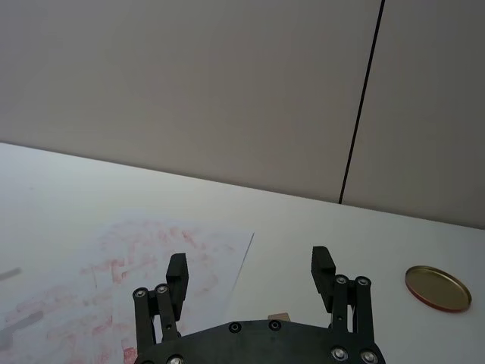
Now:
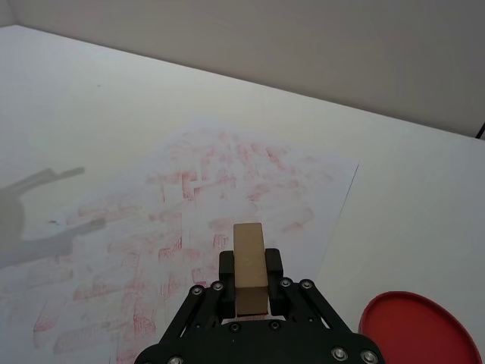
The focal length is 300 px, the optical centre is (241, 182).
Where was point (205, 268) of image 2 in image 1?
[132, 337]
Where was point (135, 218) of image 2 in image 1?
[71, 305]
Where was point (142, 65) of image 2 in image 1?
[73, 165]
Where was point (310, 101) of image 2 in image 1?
[218, 186]
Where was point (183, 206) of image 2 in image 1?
[113, 289]
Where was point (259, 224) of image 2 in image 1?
hidden
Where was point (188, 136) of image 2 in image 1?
[116, 227]
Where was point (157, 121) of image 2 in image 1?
[88, 217]
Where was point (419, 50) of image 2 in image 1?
[286, 147]
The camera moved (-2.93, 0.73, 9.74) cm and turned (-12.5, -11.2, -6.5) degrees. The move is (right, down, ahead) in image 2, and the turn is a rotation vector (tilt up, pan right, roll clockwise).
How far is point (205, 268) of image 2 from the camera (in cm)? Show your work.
In image 1: (132, 337)
Lens distortion: small
Without the rotation = (132, 337) rotated by (12.5, 11.2, 6.5) degrees = (189, 248)
Disparity in y = 248 − 268 = -20 px
Pixels from centre = 248 − 182 = 66 px
Depth = (focal length × move down − pixels from centre × move ahead) / disparity = (300 × 0.73 − 66 × 9.74) / (-20) = (219 − 642.84) / (-20) = -423.84 / (-20) = 21.2 cm
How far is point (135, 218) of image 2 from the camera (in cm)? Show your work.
In image 1: (71, 305)
Lens distortion: small
Without the rotation = (71, 305) rotated by (12.5, 11.2, 6.5) degrees = (141, 213)
Disparity in x = 141 − 135 = 6 px, too small to triangulate
Depth by eye ≈ 25.3 cm
